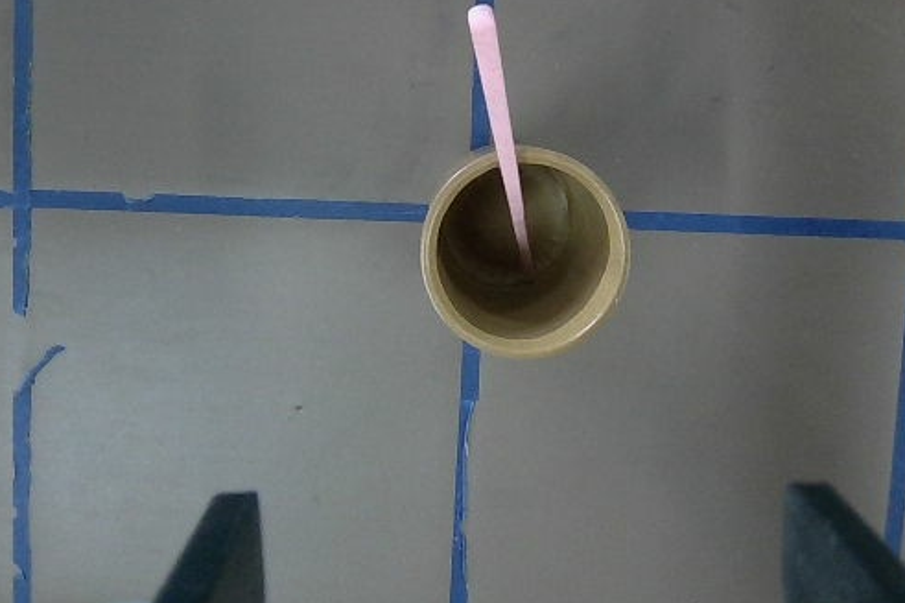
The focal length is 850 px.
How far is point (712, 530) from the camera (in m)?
0.471
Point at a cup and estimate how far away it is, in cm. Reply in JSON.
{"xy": [505, 310], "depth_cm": 39.0}
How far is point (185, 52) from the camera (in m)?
0.451
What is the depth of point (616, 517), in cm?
47.0
